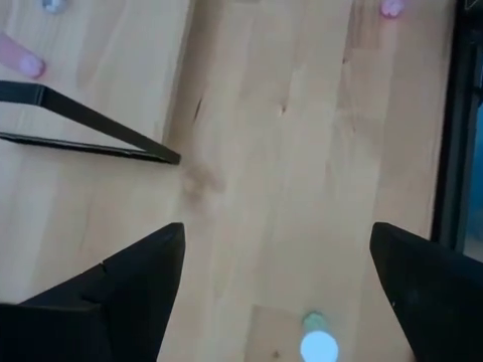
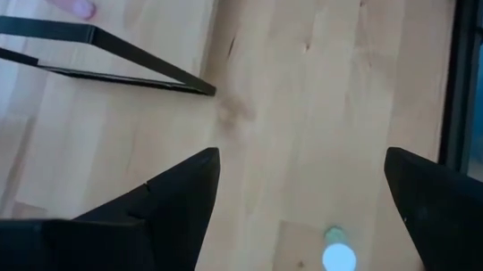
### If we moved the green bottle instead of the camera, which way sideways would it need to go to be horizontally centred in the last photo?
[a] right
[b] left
[b] left

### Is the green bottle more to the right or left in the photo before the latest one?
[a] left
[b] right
[b] right

